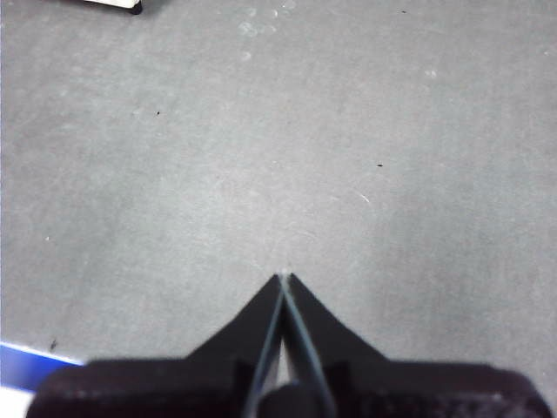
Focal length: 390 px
So how far away from us is the point at (x=65, y=187) in this picture?
Answer: The distance from the camera to the point at (x=65, y=187) is 388 mm.
Assess if the point at (x=152, y=234) is at a larger distance from the camera than the point at (x=336, y=89).
Answer: no
I need the actual distance from the point at (x=110, y=294) to the point at (x=332, y=106), not the on-screen one.
Answer: The actual distance between the point at (x=110, y=294) and the point at (x=332, y=106) is close to 302 mm.
In terms of depth, which comes first from the camera: the point at (x=49, y=46) or the point at (x=110, y=294)?
Answer: Checking the point at (x=49, y=46) against the point at (x=110, y=294), the one with less depth is the point at (x=110, y=294).
how far is it the point at (x=116, y=322) to the point at (x=65, y=187)
Answer: The vector from the point at (x=116, y=322) to the point at (x=65, y=187) has a length of 147 mm.
Checking: how far is the point at (x=332, y=106) from my camera right now?
Answer: As far as I can tell, the point at (x=332, y=106) is 451 mm from the camera.
What's the camera depth reading for the point at (x=116, y=322)?
Answer: The point at (x=116, y=322) sits 338 mm from the camera.
